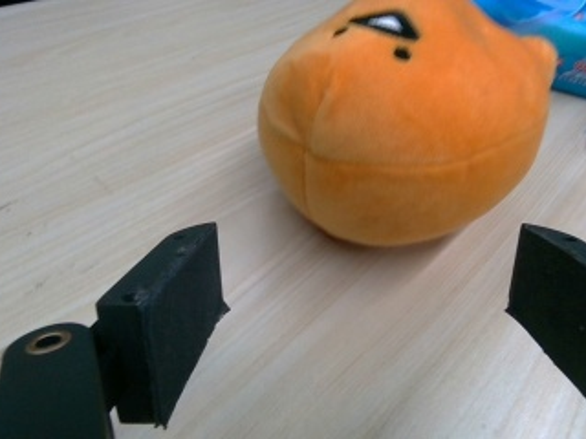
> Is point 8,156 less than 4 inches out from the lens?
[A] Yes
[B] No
B
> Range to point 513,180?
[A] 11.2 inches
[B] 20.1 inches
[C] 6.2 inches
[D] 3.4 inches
C
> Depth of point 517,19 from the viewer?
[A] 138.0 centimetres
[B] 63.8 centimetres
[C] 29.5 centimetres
C
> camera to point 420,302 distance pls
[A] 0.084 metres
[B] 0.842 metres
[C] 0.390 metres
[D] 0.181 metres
D
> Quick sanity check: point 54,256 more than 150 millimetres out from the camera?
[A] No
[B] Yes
B
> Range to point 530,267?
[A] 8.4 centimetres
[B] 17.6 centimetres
A
